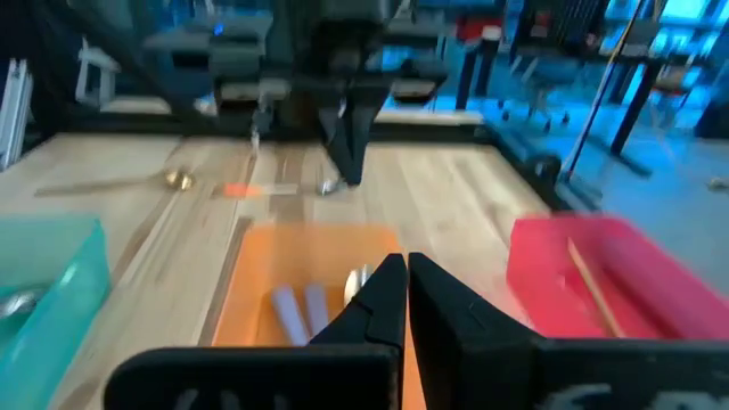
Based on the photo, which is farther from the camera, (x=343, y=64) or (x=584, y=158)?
(x=584, y=158)

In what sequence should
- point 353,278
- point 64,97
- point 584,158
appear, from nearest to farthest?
1. point 353,278
2. point 64,97
3. point 584,158

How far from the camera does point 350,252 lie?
0.340 m

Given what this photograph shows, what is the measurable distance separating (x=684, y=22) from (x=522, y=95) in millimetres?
1595

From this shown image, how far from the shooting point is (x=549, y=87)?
3.439 meters

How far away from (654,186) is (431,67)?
119.36 inches

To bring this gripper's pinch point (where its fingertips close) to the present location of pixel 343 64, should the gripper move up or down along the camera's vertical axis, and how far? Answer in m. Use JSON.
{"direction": "up", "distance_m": 0.124}

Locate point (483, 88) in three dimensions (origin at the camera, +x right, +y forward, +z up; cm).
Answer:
(104.8, 345.7, 110.6)

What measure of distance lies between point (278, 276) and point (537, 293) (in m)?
0.233

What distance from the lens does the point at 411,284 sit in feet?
0.279

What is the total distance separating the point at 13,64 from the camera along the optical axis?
51.4 centimetres

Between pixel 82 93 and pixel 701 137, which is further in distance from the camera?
pixel 701 137

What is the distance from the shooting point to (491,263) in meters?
0.406

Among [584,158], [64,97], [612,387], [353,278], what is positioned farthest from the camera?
[584,158]

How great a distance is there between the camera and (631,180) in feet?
8.683

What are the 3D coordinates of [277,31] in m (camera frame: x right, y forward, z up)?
(-0.069, 0.269, 0.128)

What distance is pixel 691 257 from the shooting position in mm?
1921

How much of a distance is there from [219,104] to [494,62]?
3.507 meters

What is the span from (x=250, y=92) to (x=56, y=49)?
0.487m

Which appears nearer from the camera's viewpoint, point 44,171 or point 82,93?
point 44,171

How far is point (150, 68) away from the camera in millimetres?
551

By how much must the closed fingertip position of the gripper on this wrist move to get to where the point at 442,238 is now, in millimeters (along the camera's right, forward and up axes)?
(73, 328, -20)

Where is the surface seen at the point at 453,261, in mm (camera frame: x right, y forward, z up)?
(90, 405, -60)

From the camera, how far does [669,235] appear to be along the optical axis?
208.4cm

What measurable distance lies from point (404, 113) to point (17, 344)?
68.0 centimetres

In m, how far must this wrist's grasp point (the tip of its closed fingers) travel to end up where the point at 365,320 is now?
0.045

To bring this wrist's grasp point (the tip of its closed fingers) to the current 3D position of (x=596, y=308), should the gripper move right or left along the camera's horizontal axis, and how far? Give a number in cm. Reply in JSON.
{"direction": "right", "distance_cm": 20.8}
